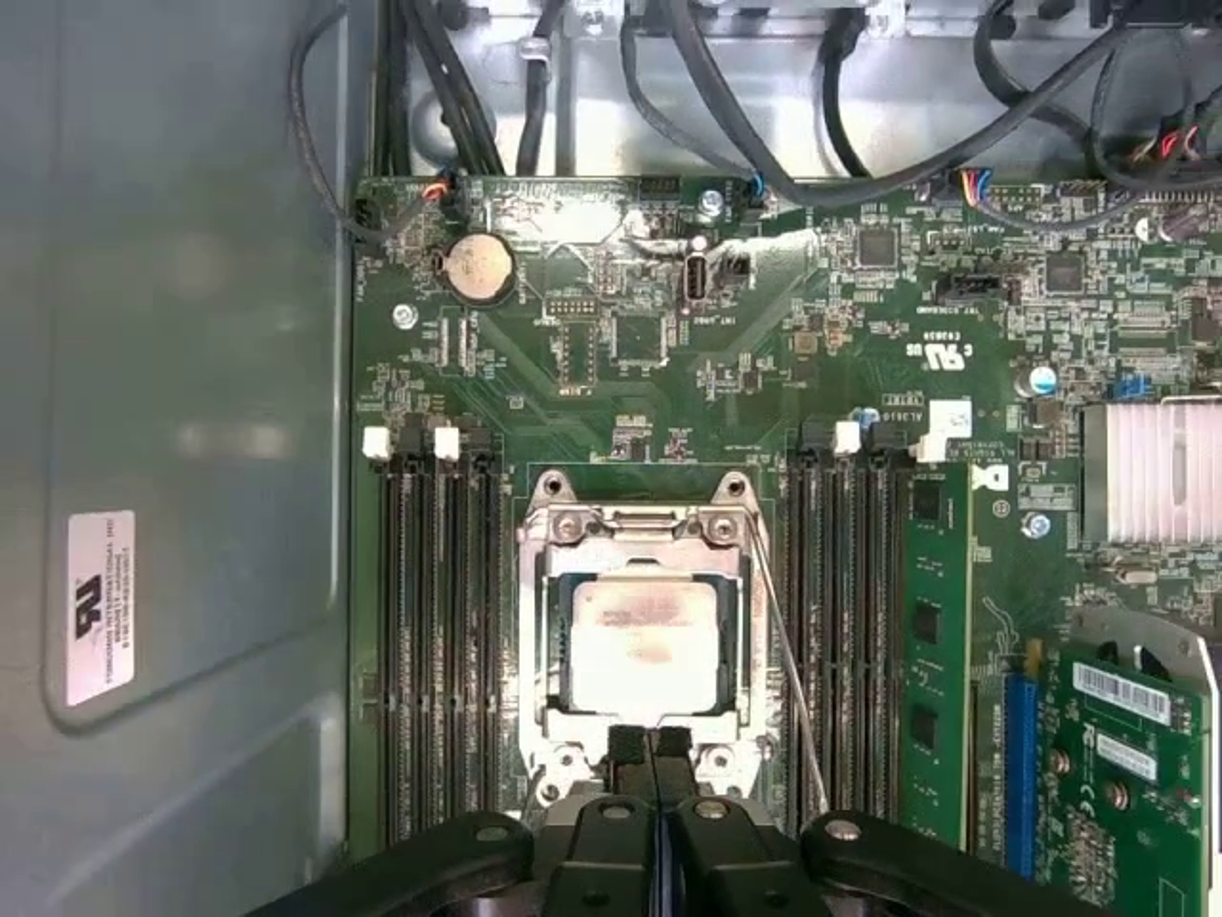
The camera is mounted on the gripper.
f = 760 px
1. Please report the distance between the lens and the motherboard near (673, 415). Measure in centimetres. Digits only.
23.3
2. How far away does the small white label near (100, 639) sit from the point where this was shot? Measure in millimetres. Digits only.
124
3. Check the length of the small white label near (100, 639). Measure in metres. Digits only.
0.030
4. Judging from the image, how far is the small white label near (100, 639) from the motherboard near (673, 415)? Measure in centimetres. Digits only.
15.7
